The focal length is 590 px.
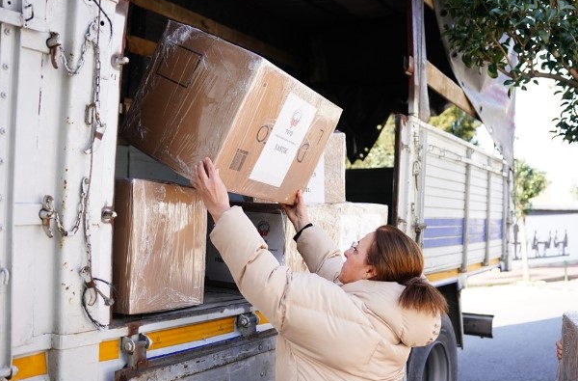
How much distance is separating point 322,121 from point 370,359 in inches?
44.8

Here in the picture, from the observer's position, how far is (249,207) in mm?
2960

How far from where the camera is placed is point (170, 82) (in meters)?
2.31

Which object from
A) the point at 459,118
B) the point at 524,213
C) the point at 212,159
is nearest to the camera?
the point at 212,159

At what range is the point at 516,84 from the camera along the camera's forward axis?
4.24 m

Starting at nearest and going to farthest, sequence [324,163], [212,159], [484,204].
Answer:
[212,159], [324,163], [484,204]

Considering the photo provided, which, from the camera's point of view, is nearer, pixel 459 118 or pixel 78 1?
pixel 78 1

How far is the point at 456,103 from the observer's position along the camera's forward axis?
4576 mm

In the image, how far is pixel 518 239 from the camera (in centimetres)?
1949

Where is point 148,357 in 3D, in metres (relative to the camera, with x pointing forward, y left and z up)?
(2.07, 0.49, -0.59)

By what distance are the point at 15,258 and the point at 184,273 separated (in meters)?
0.77

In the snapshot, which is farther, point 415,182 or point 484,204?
point 484,204

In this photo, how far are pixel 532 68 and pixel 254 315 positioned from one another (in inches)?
118

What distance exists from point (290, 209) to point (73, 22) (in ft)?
4.21

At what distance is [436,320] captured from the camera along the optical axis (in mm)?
1897

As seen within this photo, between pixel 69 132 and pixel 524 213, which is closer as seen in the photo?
pixel 69 132

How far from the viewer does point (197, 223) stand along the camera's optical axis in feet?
7.83

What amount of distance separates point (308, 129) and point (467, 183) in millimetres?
2614

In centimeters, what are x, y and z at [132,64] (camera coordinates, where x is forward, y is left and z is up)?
(430, 114, 92)

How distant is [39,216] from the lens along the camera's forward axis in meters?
1.74

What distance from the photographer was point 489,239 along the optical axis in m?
5.46

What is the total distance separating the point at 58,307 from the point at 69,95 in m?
0.65

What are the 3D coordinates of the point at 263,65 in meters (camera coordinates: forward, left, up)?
(2.14, 0.09, 0.45)
